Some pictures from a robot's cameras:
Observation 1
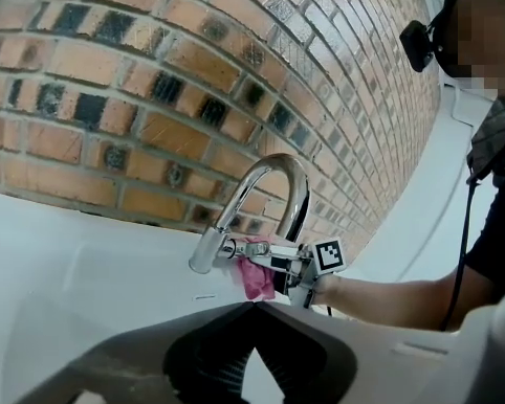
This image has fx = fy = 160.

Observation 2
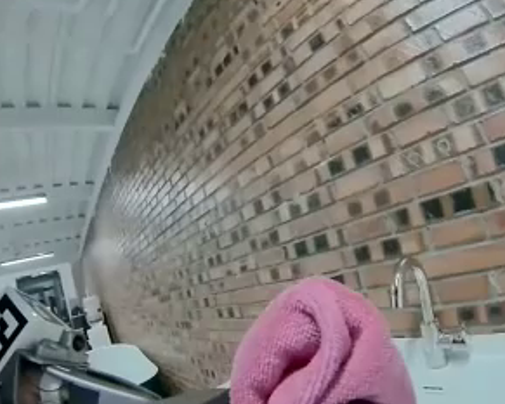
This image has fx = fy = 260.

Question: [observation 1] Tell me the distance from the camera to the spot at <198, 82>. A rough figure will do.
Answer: 0.21 m.

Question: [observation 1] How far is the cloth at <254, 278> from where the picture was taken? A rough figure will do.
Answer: 0.29 m.

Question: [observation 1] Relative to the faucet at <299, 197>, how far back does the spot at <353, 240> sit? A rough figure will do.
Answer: 0.72 m.

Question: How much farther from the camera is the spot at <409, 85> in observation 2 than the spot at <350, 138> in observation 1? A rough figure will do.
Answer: 0.12 m.

